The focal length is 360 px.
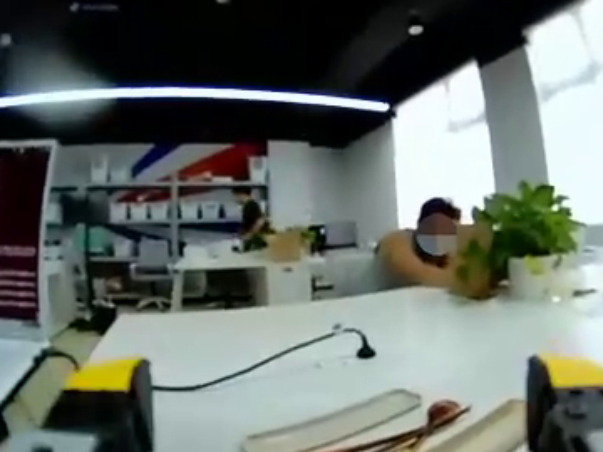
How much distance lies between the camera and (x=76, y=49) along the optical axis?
2.529 meters

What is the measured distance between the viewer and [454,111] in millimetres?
3366

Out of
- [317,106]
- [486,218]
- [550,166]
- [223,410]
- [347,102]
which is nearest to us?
[223,410]

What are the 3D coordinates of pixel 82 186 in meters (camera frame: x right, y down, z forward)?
(-3.154, -0.513, 4.321)

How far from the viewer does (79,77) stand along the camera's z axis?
303.9 cm

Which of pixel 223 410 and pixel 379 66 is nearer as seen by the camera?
pixel 223 410

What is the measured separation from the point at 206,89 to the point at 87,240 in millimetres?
2043

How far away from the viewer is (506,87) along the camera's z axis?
258.8 centimetres

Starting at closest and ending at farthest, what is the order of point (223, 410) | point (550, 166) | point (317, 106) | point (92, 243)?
point (223, 410), point (550, 166), point (92, 243), point (317, 106)

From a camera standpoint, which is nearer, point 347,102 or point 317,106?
point 347,102

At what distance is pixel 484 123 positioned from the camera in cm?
298.7

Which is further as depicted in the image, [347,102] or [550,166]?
[347,102]

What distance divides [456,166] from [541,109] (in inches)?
47.40

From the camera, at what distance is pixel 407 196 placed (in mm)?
4196

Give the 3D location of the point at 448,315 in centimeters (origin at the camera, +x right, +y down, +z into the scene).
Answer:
(38.5, 24.4, 86.1)

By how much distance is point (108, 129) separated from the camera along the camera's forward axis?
4.601m

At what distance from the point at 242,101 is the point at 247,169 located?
3.637 ft

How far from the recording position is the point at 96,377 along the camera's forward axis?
0.291 ft

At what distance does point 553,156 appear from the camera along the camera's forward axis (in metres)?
2.243

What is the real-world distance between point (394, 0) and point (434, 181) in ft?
6.849

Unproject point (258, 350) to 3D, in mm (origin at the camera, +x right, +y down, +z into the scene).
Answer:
(-93, 258, 697)

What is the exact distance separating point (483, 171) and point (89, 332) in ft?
13.906

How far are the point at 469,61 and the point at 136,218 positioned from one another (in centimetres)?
459.8
